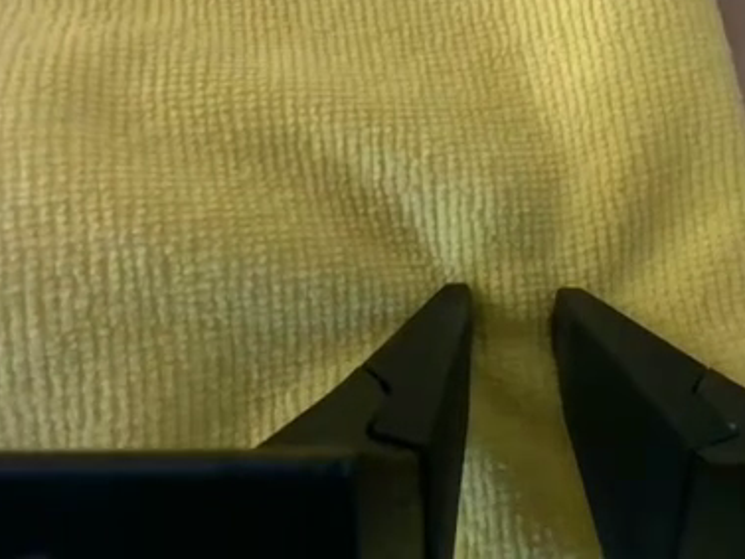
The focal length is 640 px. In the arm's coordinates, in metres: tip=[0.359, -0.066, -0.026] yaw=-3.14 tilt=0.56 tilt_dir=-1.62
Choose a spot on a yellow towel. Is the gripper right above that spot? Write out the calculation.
Yellow towel: pixel (251, 87)
Where the gripper would land: (520, 321)
Gap right in the image ≈ -0.046 m
Gap up in the image ≈ 0.039 m
Image right, in the arm's axes = (cos(yaw), sin(yaw)) = (cos(-3.14), sin(-3.14)) = (-1.000, -0.002)
Image up, in the arm's axes = (-sin(yaw), cos(yaw)) = (0.002, -1.000)
Move = gap right × image right + gap up × image up = -0.046 × (-1.000, -0.002) + 0.039 × (0.002, -1.000) = (0.046, -0.039) m
Target = tip + move = (0.359, -0.066) + (0.046, -0.039) = (0.405, -0.105) m
Length of the move = √(0.046² + (-0.039)²) = 0.060 m
Lined up (within 0.02 m)? 0.060 ≥ 0.02, so no
